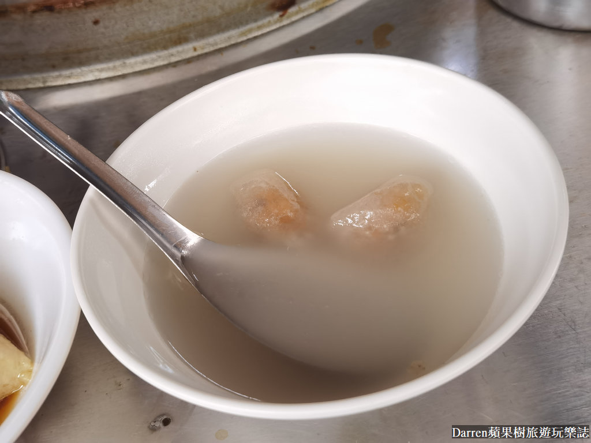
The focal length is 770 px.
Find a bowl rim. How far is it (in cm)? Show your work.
Location: (369, 397)
Edges: (103, 341), (568, 206)
Apparent span = √((568 − 103)² + (341 − 206)²) = 484 px
True span ≈ 11.6 cm
Distance = focal length × true span / apparent span = 770 × 11.6 / 484 = 18.5 cm
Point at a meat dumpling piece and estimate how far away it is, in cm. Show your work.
Location: (384, 210)
Edges: (335, 231), (431, 188)
Apparent span = √((431 − 335)² + (231 − 188)²) = 105 px
True span ≈ 3.4 cm
Distance = focal length × true span / apparent span = 770 × 3.4 / 105 = 24.9 cm
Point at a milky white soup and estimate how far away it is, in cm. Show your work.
Location: (407, 262)
Edges: (147, 295), (498, 232)
Apparent span = √((498 − 147)² + (295 − 232)²) = 357 px
True span ≈ 11.3 cm
Distance = focal length × true span / apparent span = 770 × 11.3 / 357 = 24.4 cm
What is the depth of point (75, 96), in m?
0.323
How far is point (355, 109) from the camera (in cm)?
27.0
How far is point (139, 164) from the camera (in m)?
0.247
